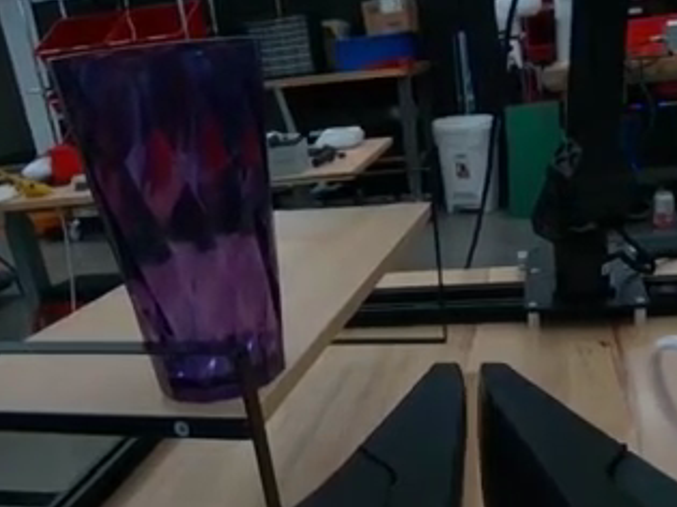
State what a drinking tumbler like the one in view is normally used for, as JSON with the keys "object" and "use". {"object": "tumbler", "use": "holding drinks"}
Identify whichever of the spot at <132, 61> and the point near <665, 396> lies farther from the camera. The point near <665, 396>, it's more distant.
Tell me the distance from the viewpoint to the spot at <241, 93>. [m] Somewhere near 0.303 metres.
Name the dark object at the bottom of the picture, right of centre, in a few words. the gripper's black fingers
Tell me how far it is between the point near <665, 396> and the spot at <132, 61>. [m] I get 0.471 metres.
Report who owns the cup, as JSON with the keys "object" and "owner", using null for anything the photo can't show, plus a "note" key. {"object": "cup", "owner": null, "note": "The photo can't show who owns the cup."}
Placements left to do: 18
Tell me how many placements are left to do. There are 18 placements left to do.
The spot at <394, 78> vs the spot at <671, 495>: how much deeper into the scene is the first in m? Around 3.899 metres, I think.
